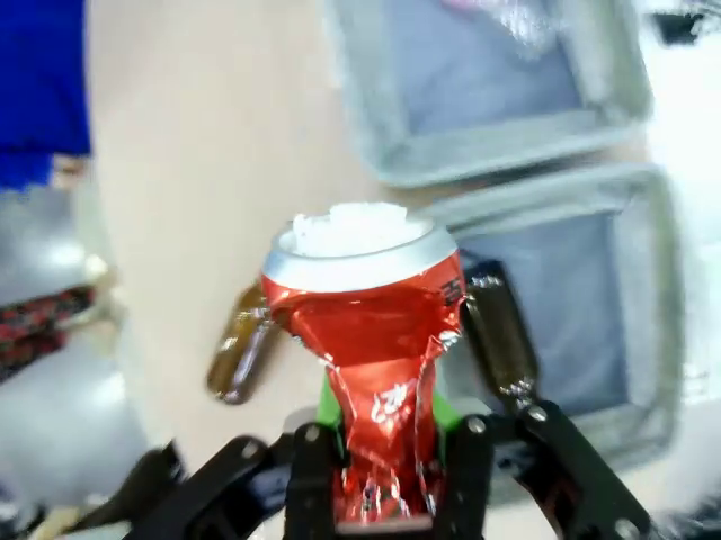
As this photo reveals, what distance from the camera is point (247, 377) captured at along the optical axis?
1.239 ft

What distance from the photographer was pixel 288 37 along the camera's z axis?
0.35 m

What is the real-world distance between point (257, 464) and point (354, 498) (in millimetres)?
30

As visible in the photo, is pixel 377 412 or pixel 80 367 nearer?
pixel 377 412

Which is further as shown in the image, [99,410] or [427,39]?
[99,410]

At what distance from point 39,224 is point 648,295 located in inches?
85.98

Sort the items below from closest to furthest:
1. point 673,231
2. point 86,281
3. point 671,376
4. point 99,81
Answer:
point 673,231 → point 671,376 → point 99,81 → point 86,281

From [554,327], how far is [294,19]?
39.2 cm

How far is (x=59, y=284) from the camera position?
60.83 inches

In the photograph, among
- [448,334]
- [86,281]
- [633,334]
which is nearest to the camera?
[448,334]

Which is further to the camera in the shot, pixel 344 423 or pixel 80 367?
pixel 80 367

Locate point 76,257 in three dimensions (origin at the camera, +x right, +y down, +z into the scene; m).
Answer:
(-1.255, -0.084, 1.495)

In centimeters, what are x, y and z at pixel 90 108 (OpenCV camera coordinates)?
(-34.5, -21.4, 41.0)

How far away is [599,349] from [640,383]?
0.211 feet

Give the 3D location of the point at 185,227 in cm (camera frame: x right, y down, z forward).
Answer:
(-19.0, -5.2, 41.2)

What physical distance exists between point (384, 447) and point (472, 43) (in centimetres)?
34.5

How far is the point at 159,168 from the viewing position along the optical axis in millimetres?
405

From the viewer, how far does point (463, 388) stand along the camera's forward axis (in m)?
0.38

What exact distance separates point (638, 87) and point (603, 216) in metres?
0.13

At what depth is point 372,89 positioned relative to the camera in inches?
12.50

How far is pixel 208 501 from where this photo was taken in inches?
3.36

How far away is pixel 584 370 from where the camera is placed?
0.36 meters

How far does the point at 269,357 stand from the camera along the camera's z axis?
1.374 feet
